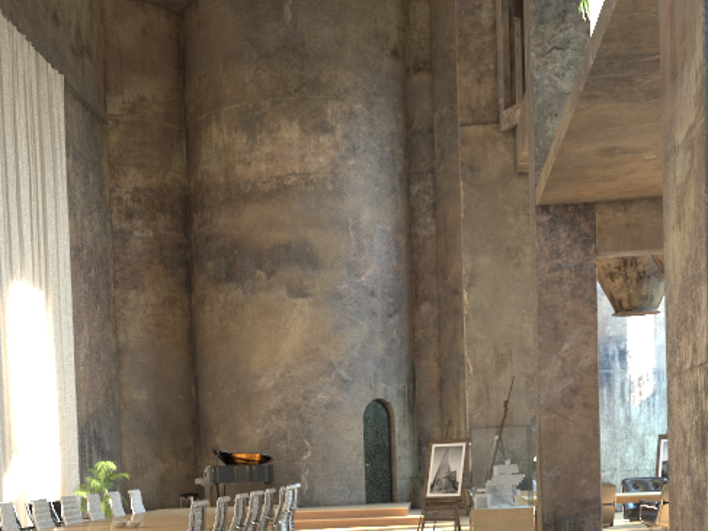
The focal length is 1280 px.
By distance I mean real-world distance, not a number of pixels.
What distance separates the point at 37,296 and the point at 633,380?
12.6 metres

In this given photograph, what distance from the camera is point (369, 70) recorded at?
29.0 metres

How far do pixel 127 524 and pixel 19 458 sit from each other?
34.7 ft

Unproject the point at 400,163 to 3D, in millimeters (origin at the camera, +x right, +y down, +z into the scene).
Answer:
(987, -2155, 29467)

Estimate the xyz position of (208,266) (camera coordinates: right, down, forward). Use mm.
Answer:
(-3217, 25, 28774)

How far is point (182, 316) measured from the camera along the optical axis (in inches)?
1153

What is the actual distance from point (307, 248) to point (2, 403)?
973 cm

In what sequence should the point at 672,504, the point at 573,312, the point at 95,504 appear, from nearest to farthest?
the point at 672,504 → the point at 95,504 → the point at 573,312

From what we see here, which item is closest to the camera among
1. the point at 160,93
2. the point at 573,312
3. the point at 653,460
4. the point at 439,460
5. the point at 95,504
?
the point at 95,504

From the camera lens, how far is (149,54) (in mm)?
29598

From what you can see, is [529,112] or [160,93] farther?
[160,93]

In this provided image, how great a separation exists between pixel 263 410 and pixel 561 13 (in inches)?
583

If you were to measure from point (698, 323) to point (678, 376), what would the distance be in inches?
23.2

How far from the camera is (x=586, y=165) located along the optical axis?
12.3m

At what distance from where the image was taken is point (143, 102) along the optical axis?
29.3 m

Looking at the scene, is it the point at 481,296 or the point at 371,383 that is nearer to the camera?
the point at 481,296

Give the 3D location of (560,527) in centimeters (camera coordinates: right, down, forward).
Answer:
(221, 275, 1356)

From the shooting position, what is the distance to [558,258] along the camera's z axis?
1399cm

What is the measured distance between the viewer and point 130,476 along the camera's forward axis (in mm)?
27671

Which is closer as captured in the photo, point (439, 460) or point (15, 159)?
point (439, 460)

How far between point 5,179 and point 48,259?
2.20m

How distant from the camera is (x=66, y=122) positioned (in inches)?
1001

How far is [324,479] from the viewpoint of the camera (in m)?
27.1
